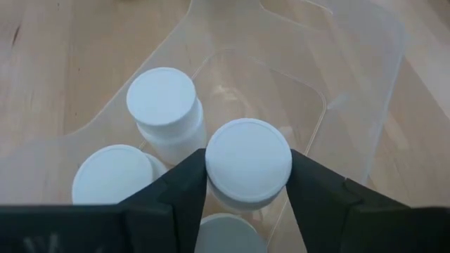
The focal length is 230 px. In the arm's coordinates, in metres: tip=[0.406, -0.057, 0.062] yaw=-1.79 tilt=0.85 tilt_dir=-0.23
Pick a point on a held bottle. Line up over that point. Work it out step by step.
Held bottle: pixel (247, 164)
Spot straight below the gripper: (247, 165)
Gap right in the image ≈ -0.002 m
Gap up in the image ≈ -0.005 m
Image right, in the arm's axes = (cos(yaw), sin(yaw)) = (cos(-1.79), sin(-1.79)) = (-0.217, -0.976)
Image up, in the arm's axes = (-sin(yaw), cos(yaw)) = (0.976, -0.217)
Move = gap right × image right + gap up × image up = -0.002 × (-0.217, -0.976) + (-0.005) × (0.976, -0.217) = (-0.004, 0.003) m
Goal = tip + move = (0.406, -0.057) + (-0.004, 0.003) = (0.402, -0.054) m
Length of the move = √((-0.004)² + 0.003²) = 0.005 m
Already lined up (within 0.02 m)? 0.005 < 0.02, so yes
